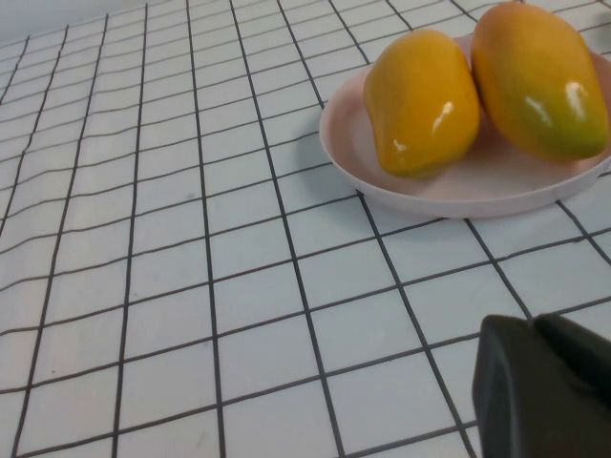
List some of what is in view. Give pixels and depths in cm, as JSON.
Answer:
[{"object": "pink plate", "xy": [458, 196], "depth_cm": 32.9}]

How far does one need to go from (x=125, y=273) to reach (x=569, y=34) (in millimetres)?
286

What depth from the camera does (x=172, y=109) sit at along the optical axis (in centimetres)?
48.6

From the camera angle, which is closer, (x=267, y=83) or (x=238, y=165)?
(x=238, y=165)

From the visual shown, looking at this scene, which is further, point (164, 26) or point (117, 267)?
point (164, 26)

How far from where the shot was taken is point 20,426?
278mm

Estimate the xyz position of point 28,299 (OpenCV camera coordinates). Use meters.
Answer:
(-0.162, 0.037, 0.345)

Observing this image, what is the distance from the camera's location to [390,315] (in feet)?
0.917

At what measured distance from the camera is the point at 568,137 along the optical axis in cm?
29.2

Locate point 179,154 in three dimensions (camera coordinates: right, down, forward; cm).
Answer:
(-9.2, -6.2, 43.0)

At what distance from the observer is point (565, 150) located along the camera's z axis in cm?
29.6

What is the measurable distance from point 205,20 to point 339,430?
0.501m

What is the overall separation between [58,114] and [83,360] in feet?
0.993

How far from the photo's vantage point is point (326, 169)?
37.7 cm

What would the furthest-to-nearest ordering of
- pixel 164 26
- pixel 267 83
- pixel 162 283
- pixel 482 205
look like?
pixel 164 26, pixel 267 83, pixel 162 283, pixel 482 205

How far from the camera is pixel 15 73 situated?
620mm

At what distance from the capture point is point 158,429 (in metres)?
0.260

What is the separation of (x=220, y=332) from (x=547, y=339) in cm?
21.2
